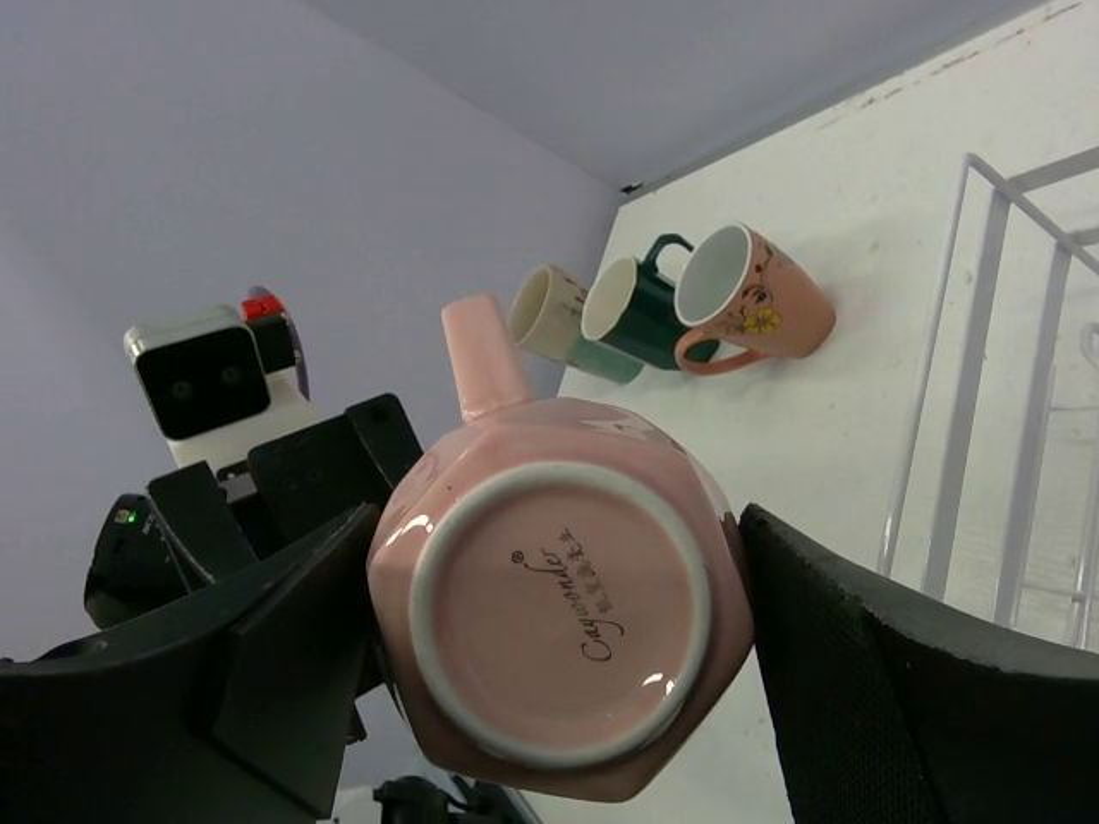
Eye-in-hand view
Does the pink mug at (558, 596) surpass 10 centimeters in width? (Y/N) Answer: N
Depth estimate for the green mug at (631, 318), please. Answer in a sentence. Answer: I'd say 57.9 centimeters.
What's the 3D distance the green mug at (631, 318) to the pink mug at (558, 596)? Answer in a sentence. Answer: I'd say 49.3 centimeters.
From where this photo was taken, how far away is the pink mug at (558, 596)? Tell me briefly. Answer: Close to 10.3 centimeters.
